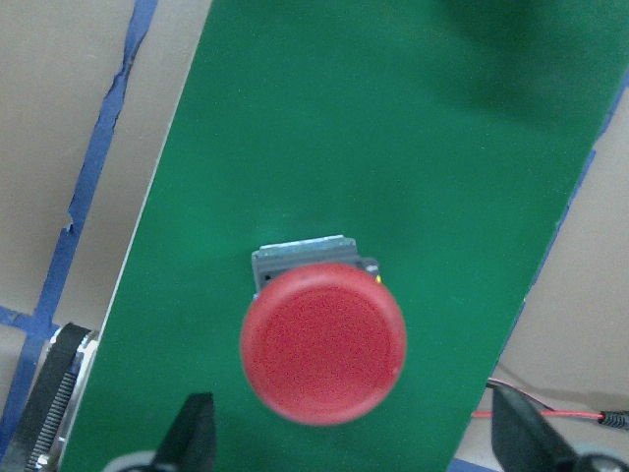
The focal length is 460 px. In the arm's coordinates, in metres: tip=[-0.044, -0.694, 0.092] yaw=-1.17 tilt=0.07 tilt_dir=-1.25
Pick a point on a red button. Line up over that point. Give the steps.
Red button: pixel (324, 334)
Going straight down, the gripper lands at: (343, 376)
Offset right in the picture ≈ -0.011 m
Offset up in the picture ≈ 0.034 m
Picture right, in the arm's axes = (cos(yaw), sin(yaw)) = (cos(-1.17), sin(-1.17)) = (0.390, -0.921)
Picture up, in the arm's axes = (-sin(yaw), cos(yaw)) = (0.921, 0.390)
Move = offset right · picture right + offset up · picture up = -0.011 · (0.390, -0.921) + 0.034 · (0.921, 0.390) = (0.027, 0.023) m
Goal = tip + move = (-0.044, -0.694) + (0.027, 0.023) = (-0.017, -0.671) m
Length of the move = √(0.027² + 0.023²) = 0.035 m
Lined up before moving (within 0.02 m)? 0.035 ≥ 0.02, so no
